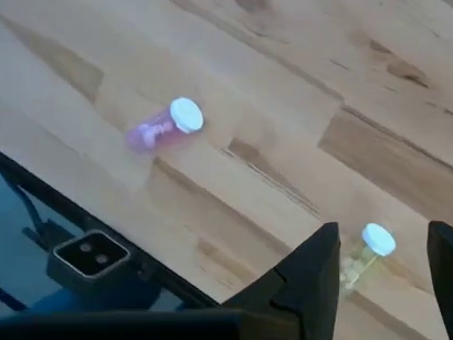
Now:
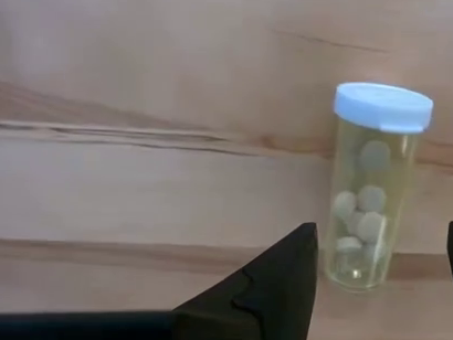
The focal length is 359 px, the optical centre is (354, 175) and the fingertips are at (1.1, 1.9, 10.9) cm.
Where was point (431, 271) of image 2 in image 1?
[365, 306]
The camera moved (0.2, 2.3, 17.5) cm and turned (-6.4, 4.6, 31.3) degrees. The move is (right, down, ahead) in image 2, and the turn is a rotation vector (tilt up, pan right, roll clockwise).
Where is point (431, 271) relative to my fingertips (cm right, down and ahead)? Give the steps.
Match in image 1: (365, 306)
Lens distortion: small
Corrected for the turn = (365, 306) rotated by (6.4, -4.6, -31.3) degrees = (391, 247)
Parallax in x = 391 - 431 = -40 px
Pixels from centre = 391 - 354 = 37 px
Depth = (focal length * move right - pixels from centre * move ahead) / parallax = (359 * 0.2 - 37 * 17.5) / (-40) = (71.8 - 647.5) / (-40) = -575.7 / (-40) = 14.4 cm
Right of the camera = (x - centre x) * depth / focal length = (431 - 354) * 14.4 / 359 = 3.1 cm
Down from the camera = (y - centre y) * depth / focal length = (271 - 175) * 14.4 / 359 = 3.9 cm
From the fingertips = (right, down, depth) - fingertips = (3.1, 3.9, 14.4) - (1.1, 1.9, 10.9) = (2.0, 2.0, 3.5) cm
Between the fingers? no
